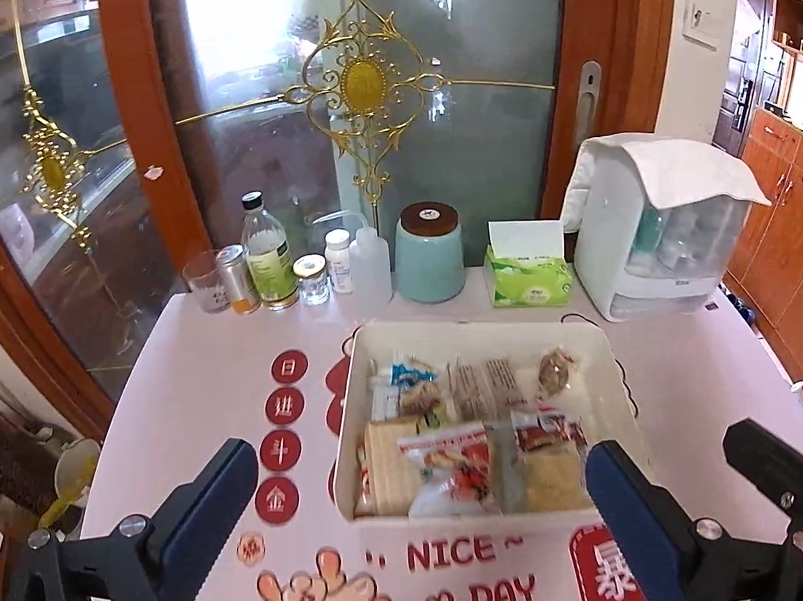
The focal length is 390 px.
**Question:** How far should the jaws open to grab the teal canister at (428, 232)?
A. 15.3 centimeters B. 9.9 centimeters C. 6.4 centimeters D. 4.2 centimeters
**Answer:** B

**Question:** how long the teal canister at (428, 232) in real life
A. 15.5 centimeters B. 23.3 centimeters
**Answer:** A

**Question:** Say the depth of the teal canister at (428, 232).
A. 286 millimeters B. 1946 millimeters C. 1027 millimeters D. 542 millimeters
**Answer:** D

